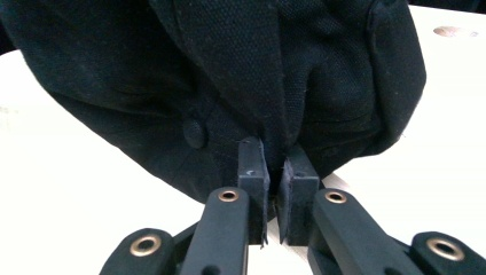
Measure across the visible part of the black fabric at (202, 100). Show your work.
Actual size ≈ 14.5 cm
Edges: (59, 100), (416, 100)
Size in pixels = 416 - 59 = 357 px
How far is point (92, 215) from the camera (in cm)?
17.7
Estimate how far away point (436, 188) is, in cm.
16.1
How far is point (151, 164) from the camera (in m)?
0.140
